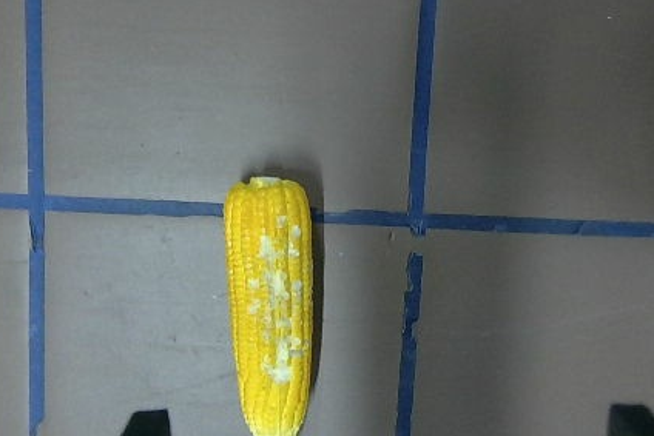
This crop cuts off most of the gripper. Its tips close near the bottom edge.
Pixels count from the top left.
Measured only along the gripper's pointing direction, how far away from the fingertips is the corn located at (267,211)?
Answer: approx. 9.6 inches
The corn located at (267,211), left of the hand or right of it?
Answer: left
